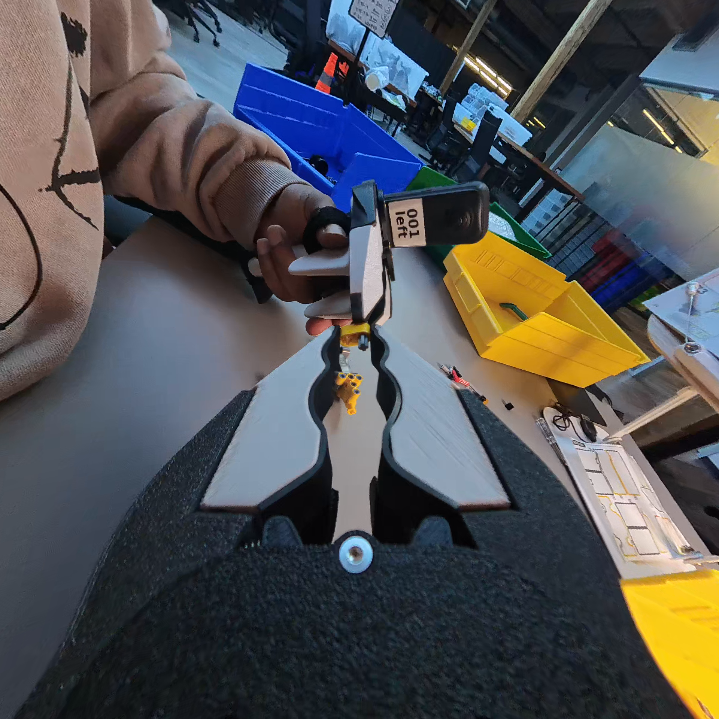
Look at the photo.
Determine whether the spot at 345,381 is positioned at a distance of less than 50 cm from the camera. yep
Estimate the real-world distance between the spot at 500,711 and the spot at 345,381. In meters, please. Estimated: 0.218 m.
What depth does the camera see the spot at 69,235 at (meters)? 0.170 m or so.
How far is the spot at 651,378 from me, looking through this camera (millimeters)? Around 3388 mm.
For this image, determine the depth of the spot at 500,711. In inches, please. 1.5 in or so.
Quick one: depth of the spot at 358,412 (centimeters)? It's 26.4 cm away.
